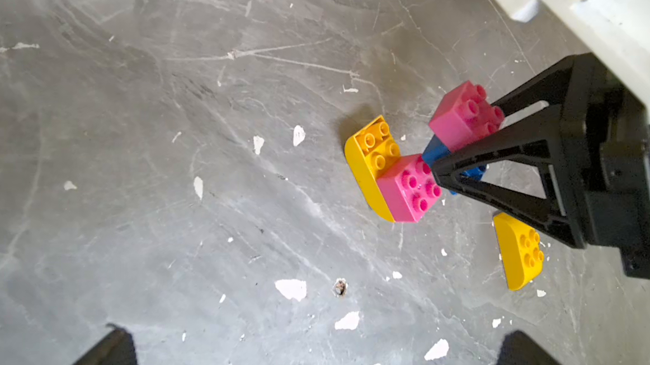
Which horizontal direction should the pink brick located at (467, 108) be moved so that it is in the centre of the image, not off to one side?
Left

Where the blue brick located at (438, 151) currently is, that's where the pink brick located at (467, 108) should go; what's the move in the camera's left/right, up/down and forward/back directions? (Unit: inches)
0.4 inches left; 0.9 inches down; 0.8 inches forward

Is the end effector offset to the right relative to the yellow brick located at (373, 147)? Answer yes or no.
No

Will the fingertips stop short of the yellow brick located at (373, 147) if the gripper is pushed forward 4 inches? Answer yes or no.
Yes

